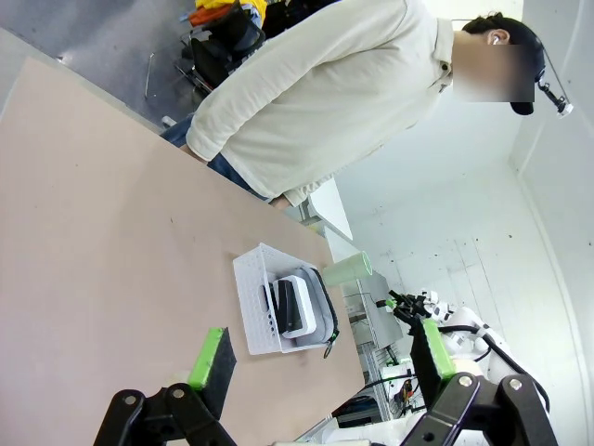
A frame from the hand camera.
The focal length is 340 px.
Along the camera's viewing axis, the basket at pixel (252,307) is 0.62m out.
The depth at the point at (111,54) is 1.77m.
The point at (166,111) sits 2.19m from the camera.
From the lens, the point at (452,135) is about 3.21m away.
As far as I can tell, the point at (348,419) is 2.21m from the camera.
Measured point to point, the basket at pixel (252,307) and the point at (452,135) are 3.32m apart.
Between the point at (513,32) and the point at (459,172), the more distant from the lens is the point at (459,172).
